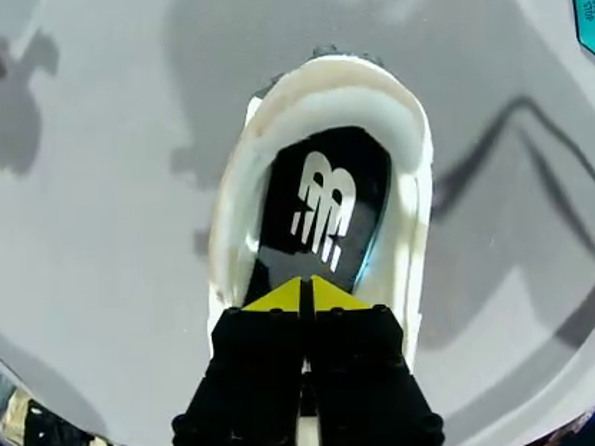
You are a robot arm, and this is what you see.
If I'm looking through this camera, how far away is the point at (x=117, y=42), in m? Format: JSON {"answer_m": 0.157}
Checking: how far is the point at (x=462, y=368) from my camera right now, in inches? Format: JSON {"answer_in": 9.4}
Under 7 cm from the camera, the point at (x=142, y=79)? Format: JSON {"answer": false}
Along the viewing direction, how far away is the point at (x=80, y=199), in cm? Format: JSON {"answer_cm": 19.0}
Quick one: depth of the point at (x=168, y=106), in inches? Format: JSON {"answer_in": 6.7}
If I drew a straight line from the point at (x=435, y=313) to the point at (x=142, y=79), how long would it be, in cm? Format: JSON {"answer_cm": 27.4}
